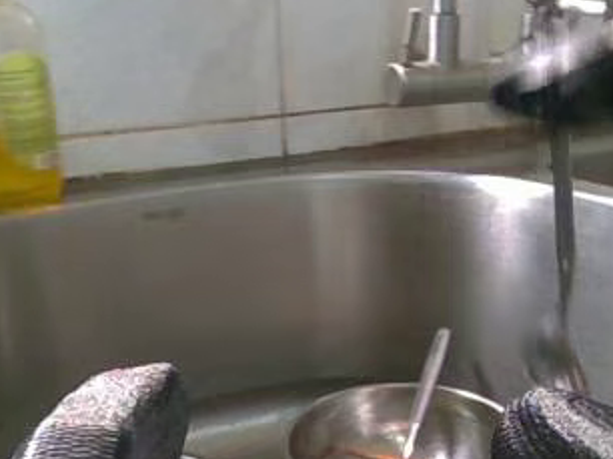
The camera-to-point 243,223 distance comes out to 60.6 cm.
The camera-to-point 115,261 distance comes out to 56.7 cm.
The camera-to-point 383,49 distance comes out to 70.2 cm.
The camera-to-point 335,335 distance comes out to 63.3 cm.
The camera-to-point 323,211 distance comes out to 61.9 cm.
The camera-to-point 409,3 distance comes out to 70.4 cm.
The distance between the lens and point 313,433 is 54.0 cm.
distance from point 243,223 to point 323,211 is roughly 6.3 cm
